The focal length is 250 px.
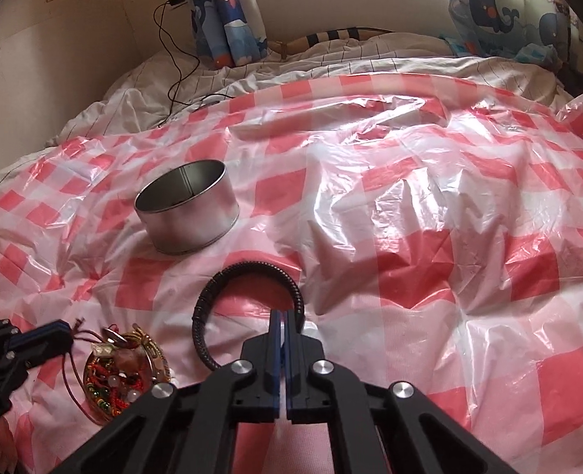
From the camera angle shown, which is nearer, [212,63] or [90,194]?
[90,194]

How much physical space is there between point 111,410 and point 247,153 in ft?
1.038

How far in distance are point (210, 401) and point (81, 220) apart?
40.7cm

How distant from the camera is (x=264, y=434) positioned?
0.095 metres

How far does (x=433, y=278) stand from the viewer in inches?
5.46

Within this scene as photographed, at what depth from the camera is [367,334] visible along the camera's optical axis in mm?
129

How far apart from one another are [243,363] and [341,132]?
31.6 cm

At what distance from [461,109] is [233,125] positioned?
1.315 ft

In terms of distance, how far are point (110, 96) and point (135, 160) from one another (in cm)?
43.5

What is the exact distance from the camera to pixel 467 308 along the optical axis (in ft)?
0.437

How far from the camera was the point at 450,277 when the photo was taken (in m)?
0.139

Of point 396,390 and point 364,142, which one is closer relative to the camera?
point 396,390

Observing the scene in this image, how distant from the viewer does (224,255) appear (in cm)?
19.6

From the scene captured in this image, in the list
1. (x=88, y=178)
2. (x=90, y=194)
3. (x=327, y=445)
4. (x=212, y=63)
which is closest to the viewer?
(x=327, y=445)

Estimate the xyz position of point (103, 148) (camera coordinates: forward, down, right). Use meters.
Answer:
(0.484, -0.237, -0.471)

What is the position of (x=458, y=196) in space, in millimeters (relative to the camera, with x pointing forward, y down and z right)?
(162, -33, 127)

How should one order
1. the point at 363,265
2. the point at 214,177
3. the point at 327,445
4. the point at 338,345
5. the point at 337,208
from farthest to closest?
the point at 214,177 > the point at 337,208 > the point at 363,265 > the point at 338,345 > the point at 327,445

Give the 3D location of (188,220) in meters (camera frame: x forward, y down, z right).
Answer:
(0.203, -0.015, -0.087)

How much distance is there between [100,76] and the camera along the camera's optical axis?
25.02 inches

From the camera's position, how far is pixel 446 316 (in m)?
0.122

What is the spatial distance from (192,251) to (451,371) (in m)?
0.220

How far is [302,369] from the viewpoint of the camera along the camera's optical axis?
0.260 feet

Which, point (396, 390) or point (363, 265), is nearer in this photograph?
point (396, 390)
